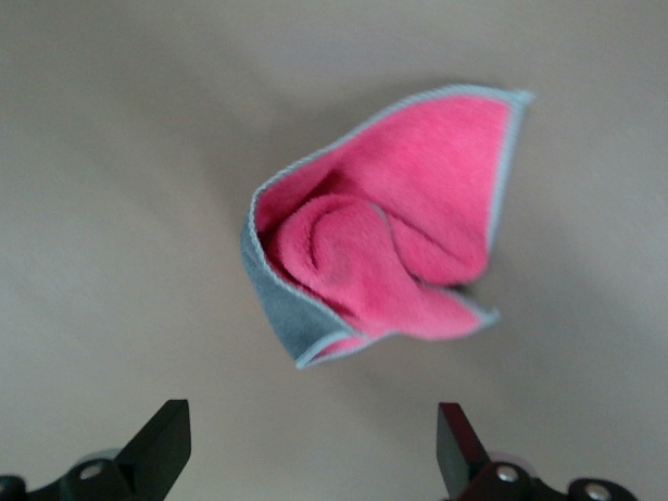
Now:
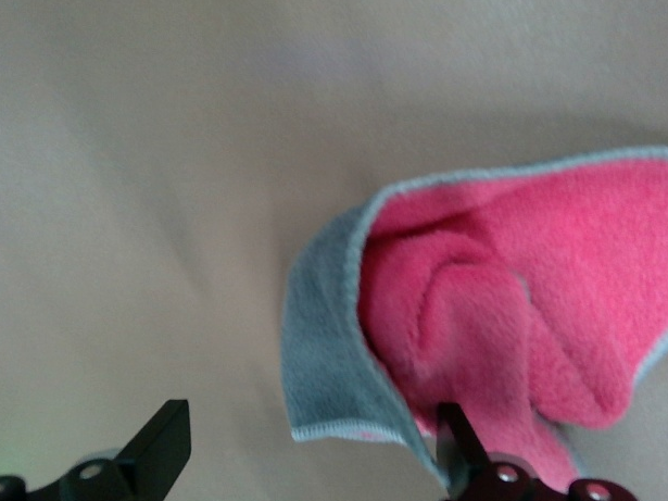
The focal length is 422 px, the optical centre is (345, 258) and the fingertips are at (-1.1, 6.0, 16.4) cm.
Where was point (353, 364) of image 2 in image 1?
[293, 297]
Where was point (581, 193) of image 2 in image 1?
[396, 137]
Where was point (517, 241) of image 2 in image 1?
[374, 183]
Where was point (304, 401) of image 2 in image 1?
[293, 340]
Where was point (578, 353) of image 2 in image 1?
[438, 235]
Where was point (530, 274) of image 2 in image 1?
[390, 199]
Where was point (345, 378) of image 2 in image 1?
[306, 315]
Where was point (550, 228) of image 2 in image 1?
[388, 167]
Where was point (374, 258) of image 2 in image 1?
[279, 229]
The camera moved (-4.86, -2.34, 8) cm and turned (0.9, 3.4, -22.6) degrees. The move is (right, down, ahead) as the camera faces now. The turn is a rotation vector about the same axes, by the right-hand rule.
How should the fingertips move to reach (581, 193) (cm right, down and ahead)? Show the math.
Same point in image 1: (396, 137)
Lens distortion: small
Without the rotation = (396, 137) rotated by (-0.9, -3.4, 22.6) degrees = (412, 169)
Disparity in x = 412 - 581 = -169 px
Pixels from centre = 412 - 345 = 67 px
Depth = (focal length × move right - pixels from centre × move ahead) / disparity = (422 × (-4.86) - 67 × 8) / (-169) = (-2050.92 - 536) / (-169) = -2586.92 / (-169) = 15.3 cm
Right of the camera = (x - centre x) × depth / focal length = (581 - 345) × 15.3 / 422 = 8.6 cm
Down from the camera = (y - centre y) × depth / focal length = (193 - 258) × 15.3 / 422 = -2.4 cm
Offset = (right, down, depth) - fingertips = (8.6, -2.4, 15.3) - (-1.1, 6.0, 16.4) = (9.7, -8.4, -1.1) cm
Would the fingertips close on that exact spot? no
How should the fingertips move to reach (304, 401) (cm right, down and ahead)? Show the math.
Same point in image 1: (293, 340)
Lens distortion: small
Without the rotation = (293, 340) rotated by (-0.9, -3.4, 22.6) degrees = (238, 316)
Disparity in y = 316 - 401 = -85 px
Pixels from centre = 316 - 258 = 58 px
Depth = (focal length × move down - pixels from centre × move ahead) / disparity = (422 × (-2.34) - 58 × 8) / (-85) = (-987.48 - 464) / (-85) = -1451.48 / (-85) = 17.1 cm
Right of the camera = (x - centre x) × depth / focal length = (304 - 345) × 17.1 / 422 = -1.7 cm
Down from the camera = (y - centre y) × depth / focal length = (401 - 258) × 17.1 / 422 = 5.8 cm
Offset = (right, down, depth) - fingertips = (-1.7, 5.8, 17.1) - (-1.1, 6.0, 16.4) = (-0.6, -0.2, 0.7) cm
Would the fingertips close on that exact spot? maybe
